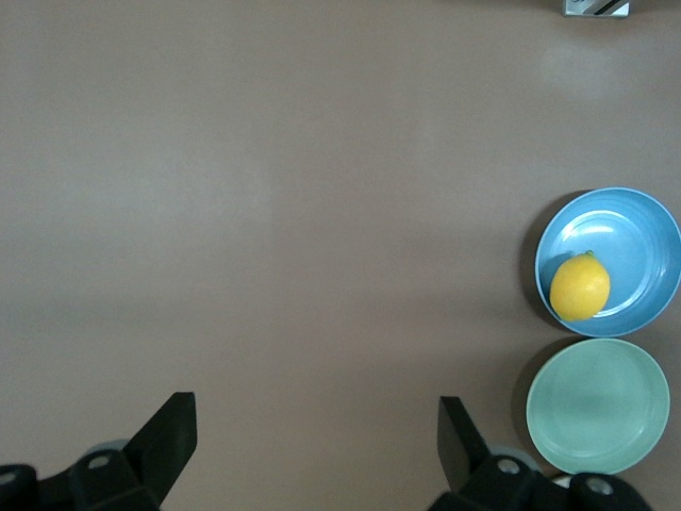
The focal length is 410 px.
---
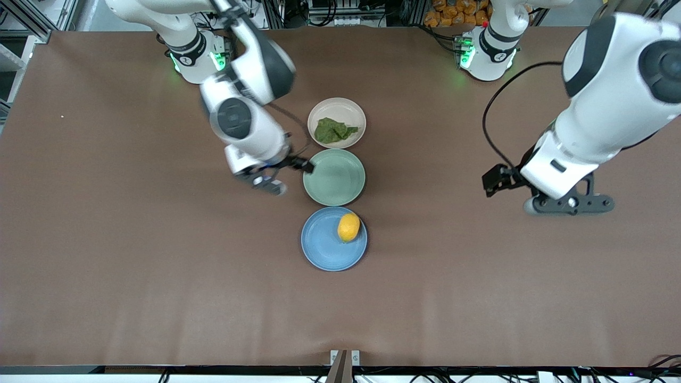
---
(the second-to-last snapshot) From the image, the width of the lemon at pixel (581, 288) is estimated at 8 cm.
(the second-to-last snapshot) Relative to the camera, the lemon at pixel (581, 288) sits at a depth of 50 cm.
